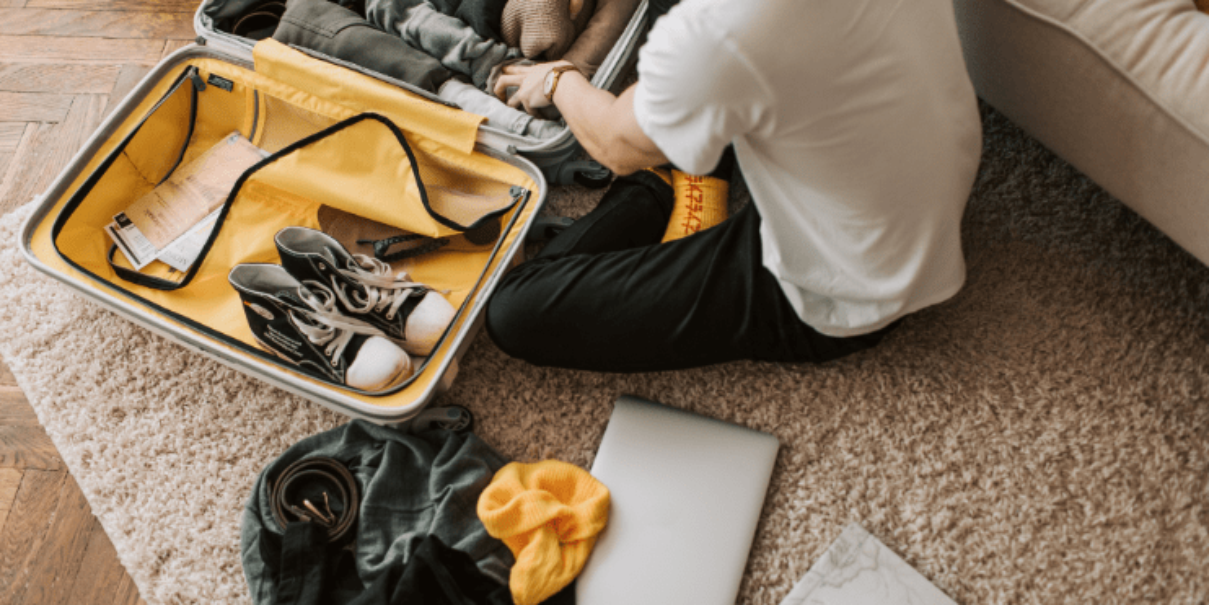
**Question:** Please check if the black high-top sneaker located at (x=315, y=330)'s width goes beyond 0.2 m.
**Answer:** no

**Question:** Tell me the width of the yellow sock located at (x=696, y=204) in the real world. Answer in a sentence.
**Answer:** My estimate is 0.08 m.

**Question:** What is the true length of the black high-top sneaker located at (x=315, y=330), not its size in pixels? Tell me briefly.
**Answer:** About 0.26 m, I think.

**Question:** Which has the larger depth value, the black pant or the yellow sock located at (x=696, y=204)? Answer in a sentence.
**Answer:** It's the yellow sock.

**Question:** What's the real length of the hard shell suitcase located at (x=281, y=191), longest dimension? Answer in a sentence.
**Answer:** It comes to about 0.68 m.

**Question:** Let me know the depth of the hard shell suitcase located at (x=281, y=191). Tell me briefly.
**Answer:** Approximately 1.27 m.

